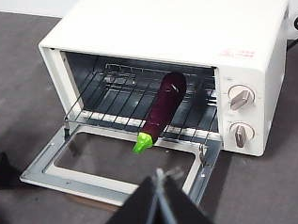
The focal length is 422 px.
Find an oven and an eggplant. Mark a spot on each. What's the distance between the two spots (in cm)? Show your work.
Oven: pixel (181, 21), depth ≈ 66.5 cm
Eggplant: pixel (162, 110), depth ≈ 65.7 cm
Offset in the image plane ≈ 14.4 cm
Depth offset = 66.5 - 65.7 = 0.8 cm
Distance = sqrt(offset in the image plane^2 + depth offset^2) = sqrt(14.4^2 + 0.8^2) = 14.4 cm
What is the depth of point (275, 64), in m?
0.63
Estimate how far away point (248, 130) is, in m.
0.64
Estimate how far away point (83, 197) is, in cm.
69.3
